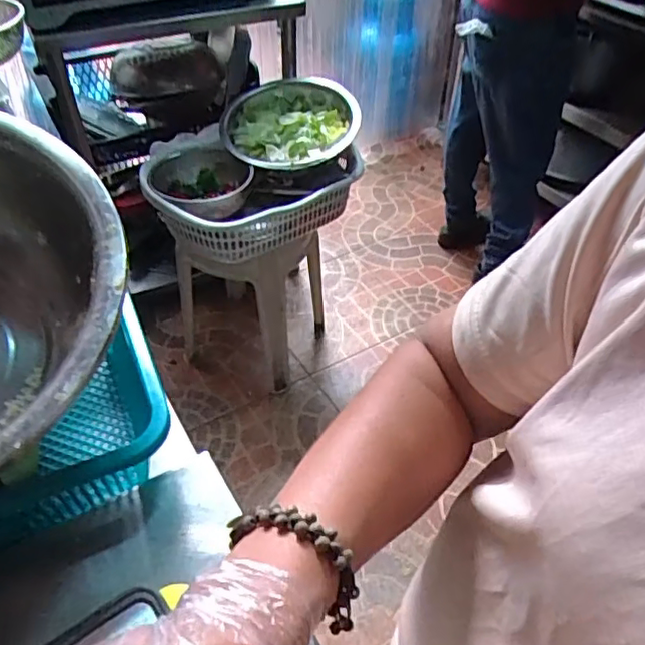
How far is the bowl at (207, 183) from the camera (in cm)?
124.9
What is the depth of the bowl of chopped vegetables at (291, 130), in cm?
133.0
